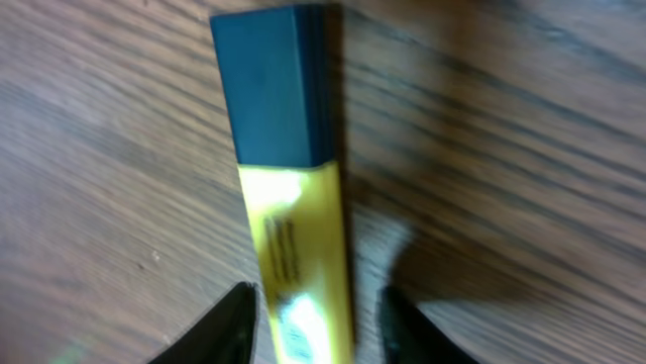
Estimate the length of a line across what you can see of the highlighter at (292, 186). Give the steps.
Physical span ~ 2.4 cm
Opposite edges: (242, 191), (340, 182)
Apparent span = sqrt((340 - 242)**2 + (191 - 182)**2) = 98 px
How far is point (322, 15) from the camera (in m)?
0.070
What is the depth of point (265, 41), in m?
0.065
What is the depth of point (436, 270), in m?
0.090
